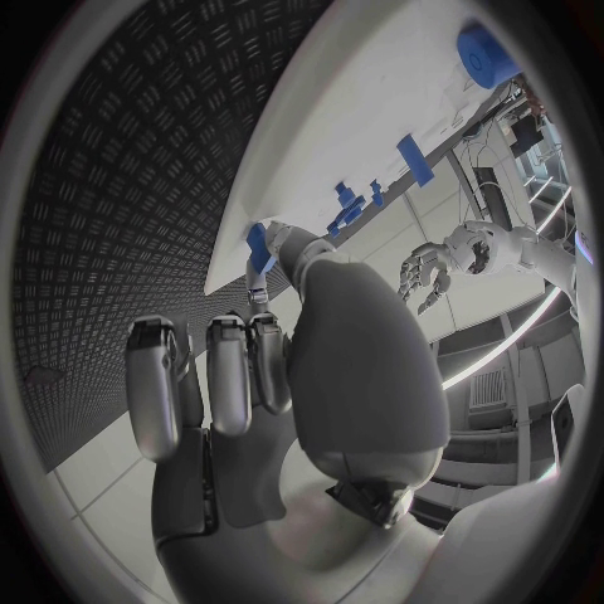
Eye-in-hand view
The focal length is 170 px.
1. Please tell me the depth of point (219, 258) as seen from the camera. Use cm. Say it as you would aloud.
fourteen centimetres
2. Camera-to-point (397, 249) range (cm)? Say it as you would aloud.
one hundred twenty-six centimetres
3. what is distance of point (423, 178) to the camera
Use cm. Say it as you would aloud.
ten centimetres
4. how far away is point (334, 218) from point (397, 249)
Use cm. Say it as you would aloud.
one hundred twenty-nine centimetres
